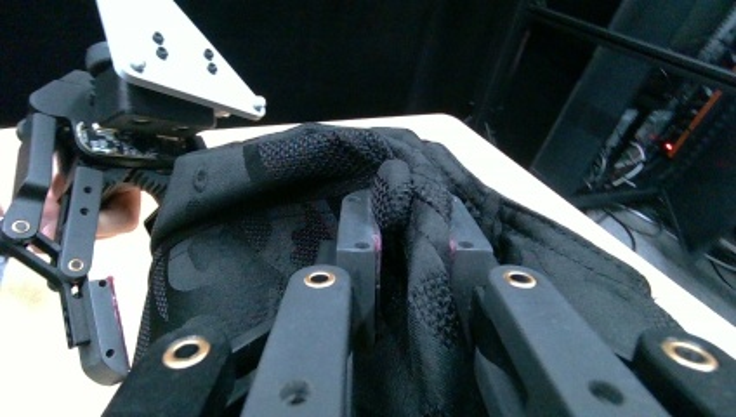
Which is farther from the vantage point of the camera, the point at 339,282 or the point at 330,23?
the point at 330,23

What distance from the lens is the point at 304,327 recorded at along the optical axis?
2.39 inches

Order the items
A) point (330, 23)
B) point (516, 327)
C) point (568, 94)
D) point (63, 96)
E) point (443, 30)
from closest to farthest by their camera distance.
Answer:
point (516, 327)
point (63, 96)
point (330, 23)
point (443, 30)
point (568, 94)

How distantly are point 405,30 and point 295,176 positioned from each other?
34.33 inches

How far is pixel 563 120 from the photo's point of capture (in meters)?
1.165

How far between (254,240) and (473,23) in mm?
1017

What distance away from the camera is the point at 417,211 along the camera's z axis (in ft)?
0.303

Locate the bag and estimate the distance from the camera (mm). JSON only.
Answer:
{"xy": [261, 216], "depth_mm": 116}

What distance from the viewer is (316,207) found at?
11.8cm

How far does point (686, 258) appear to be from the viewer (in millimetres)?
1318

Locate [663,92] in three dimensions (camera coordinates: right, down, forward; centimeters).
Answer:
(97.5, -37.8, 123.1)

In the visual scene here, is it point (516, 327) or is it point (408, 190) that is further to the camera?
point (408, 190)

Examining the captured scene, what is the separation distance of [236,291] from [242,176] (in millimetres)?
32

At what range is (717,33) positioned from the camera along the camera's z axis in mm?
1094

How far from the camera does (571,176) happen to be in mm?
1243

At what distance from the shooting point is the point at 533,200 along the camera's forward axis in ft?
1.667

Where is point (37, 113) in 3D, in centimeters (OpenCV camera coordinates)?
(-12.9, -3.7, 14.7)

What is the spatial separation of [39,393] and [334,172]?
0.270 meters
